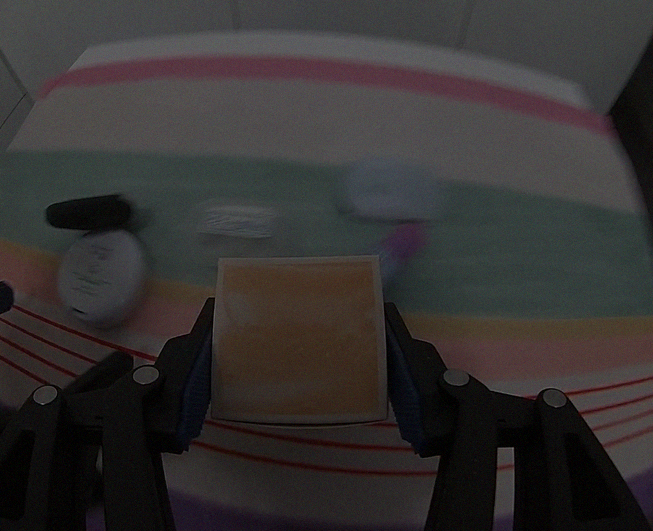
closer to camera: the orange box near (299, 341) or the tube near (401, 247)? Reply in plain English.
The orange box is the nearer one.
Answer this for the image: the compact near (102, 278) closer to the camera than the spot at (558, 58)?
yes
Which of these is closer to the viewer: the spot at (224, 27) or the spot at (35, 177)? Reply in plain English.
the spot at (35, 177)
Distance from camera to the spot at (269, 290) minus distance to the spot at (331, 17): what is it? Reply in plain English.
Something like -0.451 m.
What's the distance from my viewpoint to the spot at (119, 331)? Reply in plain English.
0.160 m.
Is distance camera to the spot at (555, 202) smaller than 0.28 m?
yes
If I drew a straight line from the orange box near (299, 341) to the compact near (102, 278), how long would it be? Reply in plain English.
They're about 0.122 m apart.
